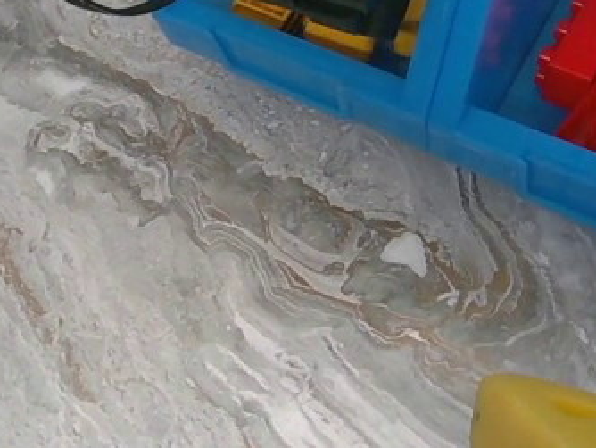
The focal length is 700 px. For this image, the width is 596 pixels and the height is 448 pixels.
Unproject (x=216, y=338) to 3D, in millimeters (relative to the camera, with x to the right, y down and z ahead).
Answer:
(-39, 53, 331)

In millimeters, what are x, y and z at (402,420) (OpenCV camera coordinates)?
(42, 81, 305)

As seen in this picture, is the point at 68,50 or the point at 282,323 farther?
the point at 68,50

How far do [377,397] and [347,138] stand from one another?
0.408 feet

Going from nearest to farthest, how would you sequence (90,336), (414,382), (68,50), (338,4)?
(338,4) → (414,382) → (90,336) → (68,50)

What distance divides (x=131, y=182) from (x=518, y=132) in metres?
0.197

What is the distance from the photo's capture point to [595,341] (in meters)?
0.302

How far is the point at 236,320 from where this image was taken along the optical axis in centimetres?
33.2

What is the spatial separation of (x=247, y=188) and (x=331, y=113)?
5.8 cm

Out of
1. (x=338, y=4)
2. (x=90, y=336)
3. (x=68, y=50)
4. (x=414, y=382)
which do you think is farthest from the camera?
(x=68, y=50)

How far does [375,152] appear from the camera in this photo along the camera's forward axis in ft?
1.143

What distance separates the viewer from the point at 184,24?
0.332 m

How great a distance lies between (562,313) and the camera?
30.8cm

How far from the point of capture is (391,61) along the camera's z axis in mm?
342

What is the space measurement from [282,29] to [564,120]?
13.6 centimetres

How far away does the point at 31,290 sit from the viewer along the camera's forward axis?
14.09 inches

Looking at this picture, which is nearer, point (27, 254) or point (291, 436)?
point (291, 436)

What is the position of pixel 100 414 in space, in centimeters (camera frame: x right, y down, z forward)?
(-9.3, 9.0, 32.9)

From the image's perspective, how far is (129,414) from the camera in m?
0.327

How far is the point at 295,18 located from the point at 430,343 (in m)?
0.164

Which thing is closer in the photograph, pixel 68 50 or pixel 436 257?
pixel 436 257

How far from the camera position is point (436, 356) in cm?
31.2

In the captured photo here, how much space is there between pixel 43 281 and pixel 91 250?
0.099ft
